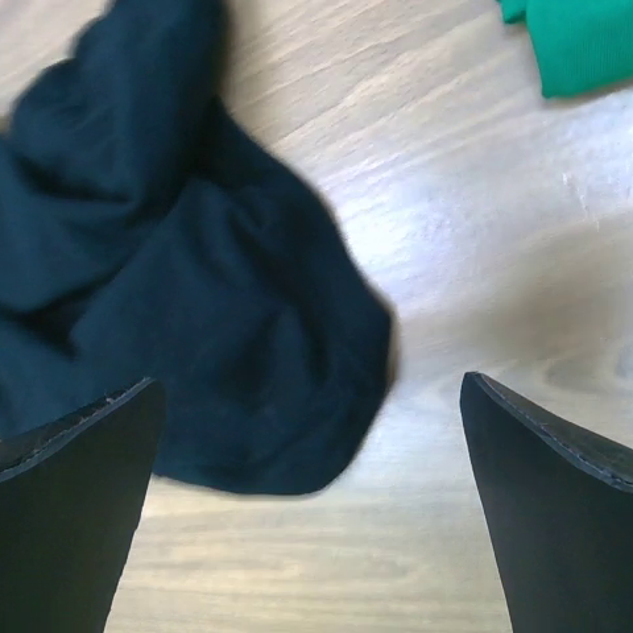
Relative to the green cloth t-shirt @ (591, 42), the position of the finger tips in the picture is lower.
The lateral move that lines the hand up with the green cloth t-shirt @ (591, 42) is 82 millimeters to the right.
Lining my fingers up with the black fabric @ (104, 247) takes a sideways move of 102 millimeters to the left.
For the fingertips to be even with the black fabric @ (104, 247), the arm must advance 108 millimeters.
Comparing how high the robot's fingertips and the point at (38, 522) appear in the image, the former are higher.
